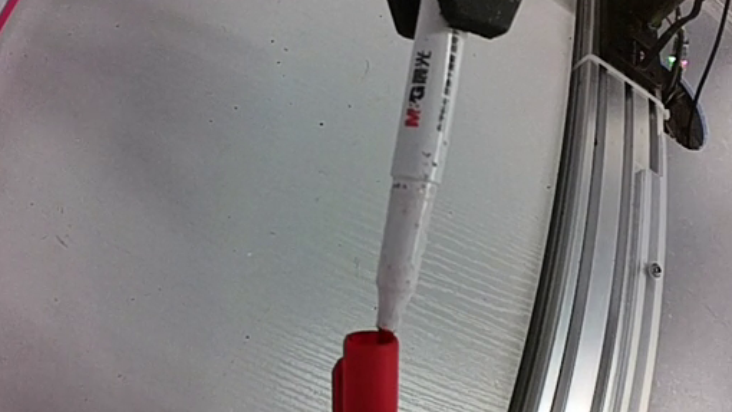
the white marker near [421, 147] distance from lens = 0.089 meters
length estimate for the white marker near [421, 147] = 0.061 meters
